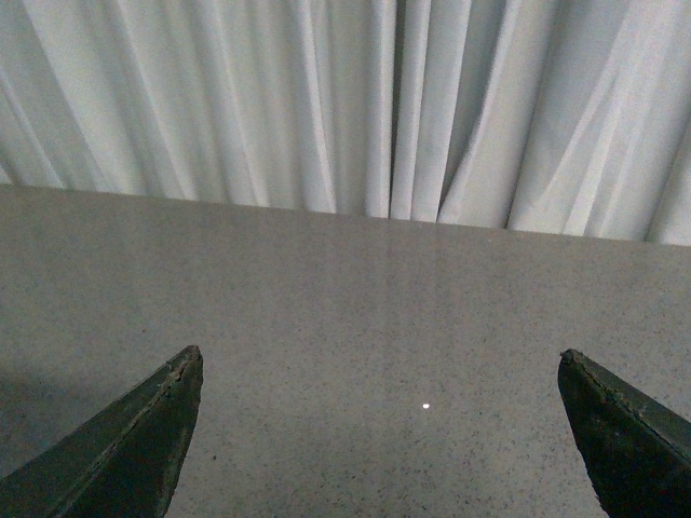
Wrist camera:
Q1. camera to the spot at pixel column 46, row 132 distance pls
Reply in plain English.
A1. Relative to the camera, the spot at pixel column 46, row 132 sits at a depth of 0.767 m.

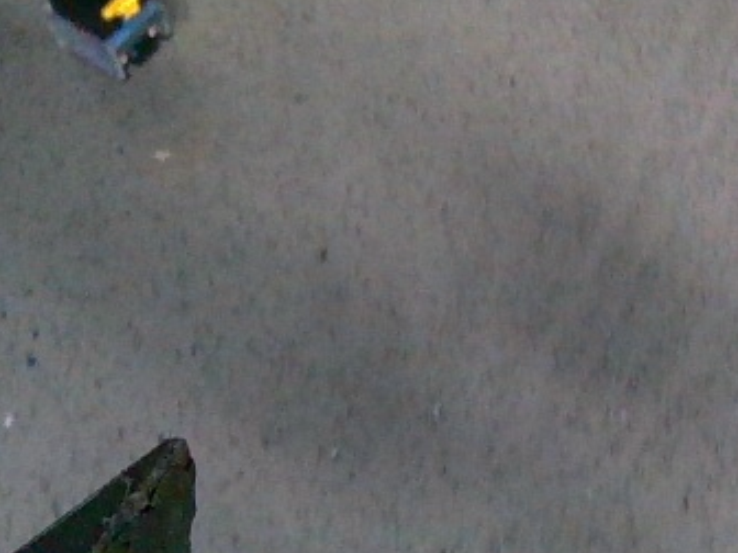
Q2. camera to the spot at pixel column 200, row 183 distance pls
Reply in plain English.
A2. Relative to the camera, the spot at pixel column 200, row 183 sits at a depth of 0.327 m.

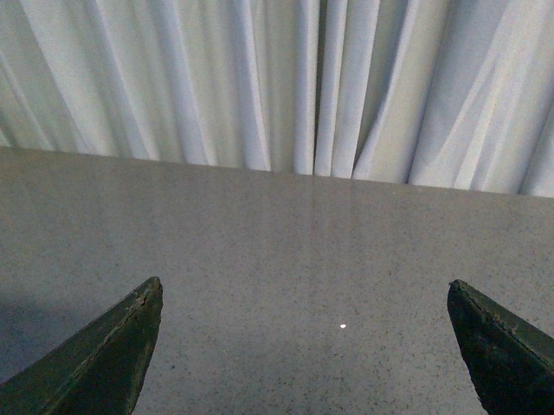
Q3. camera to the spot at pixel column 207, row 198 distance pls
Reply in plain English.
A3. Relative to the camera, the spot at pixel column 207, row 198 sits at a depth of 0.620 m.

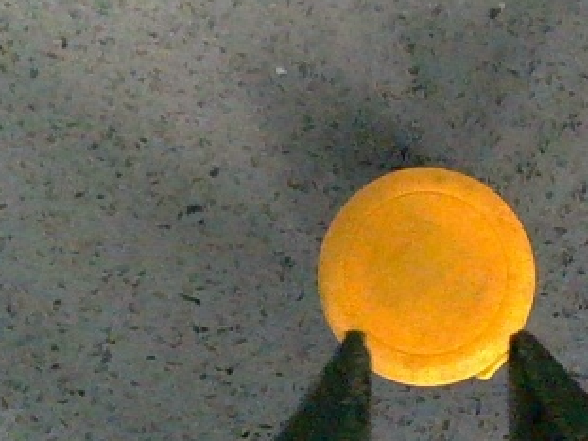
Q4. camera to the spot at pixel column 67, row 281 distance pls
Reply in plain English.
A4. Relative to the camera, the spot at pixel column 67, row 281 sits at a depth of 0.207 m.

